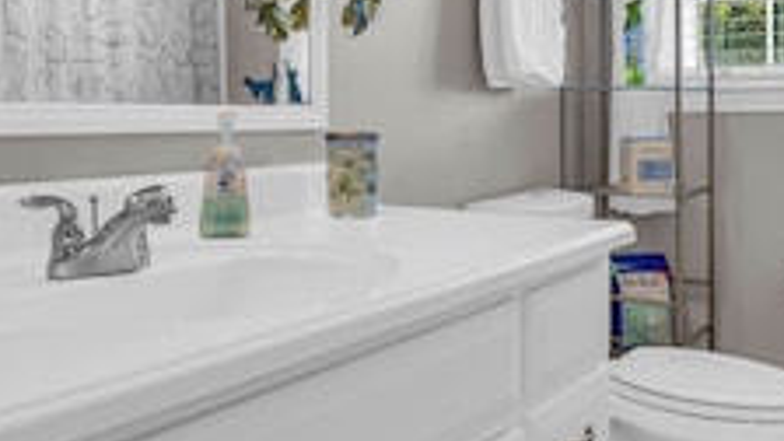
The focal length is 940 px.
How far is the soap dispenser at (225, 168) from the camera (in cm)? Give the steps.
Opposite edges: (225, 110), (225, 240)
Actual size: about 19.8 cm
Apparent size = 240 - 110 = 130 px
Depth = focal length * actual size / apparent size = 940 * 19.8 / 130 = 143.2 cm
